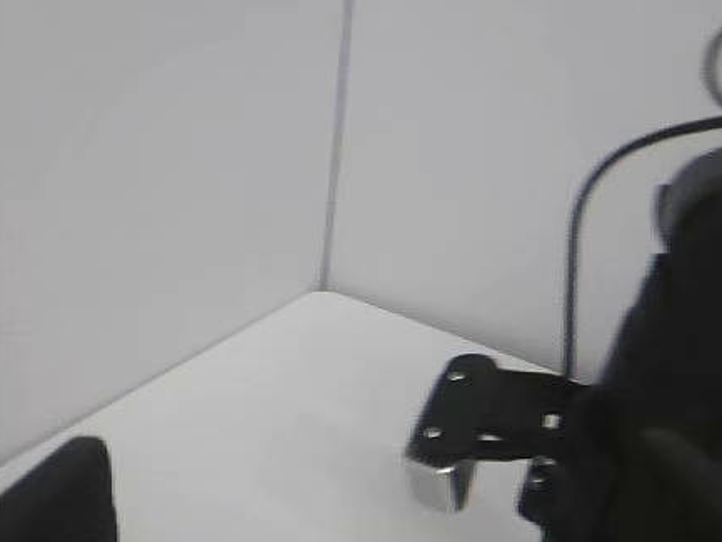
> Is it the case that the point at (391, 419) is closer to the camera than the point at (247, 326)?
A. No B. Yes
B.
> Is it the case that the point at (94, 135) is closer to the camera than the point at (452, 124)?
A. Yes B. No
A.
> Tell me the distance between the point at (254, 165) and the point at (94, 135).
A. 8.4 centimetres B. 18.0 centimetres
B.
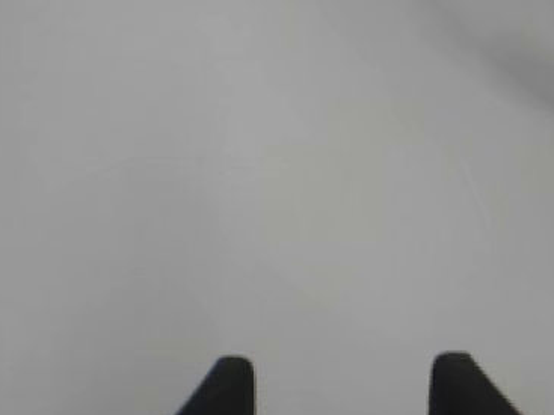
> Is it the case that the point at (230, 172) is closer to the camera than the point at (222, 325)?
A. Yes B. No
B.
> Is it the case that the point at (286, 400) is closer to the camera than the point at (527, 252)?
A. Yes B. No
A.
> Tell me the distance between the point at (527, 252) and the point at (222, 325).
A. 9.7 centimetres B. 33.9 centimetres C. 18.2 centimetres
C.
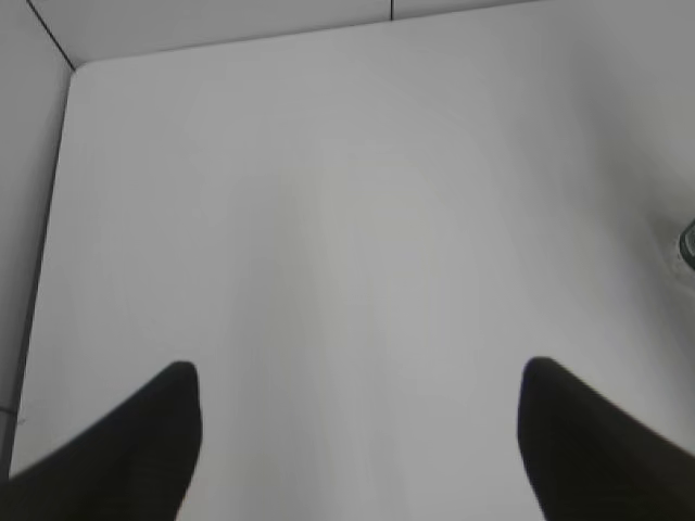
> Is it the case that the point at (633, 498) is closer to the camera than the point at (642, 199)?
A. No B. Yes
B.
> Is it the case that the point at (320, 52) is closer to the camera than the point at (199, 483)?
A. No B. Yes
A.
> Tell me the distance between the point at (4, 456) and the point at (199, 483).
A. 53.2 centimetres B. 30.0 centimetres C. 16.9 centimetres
C.
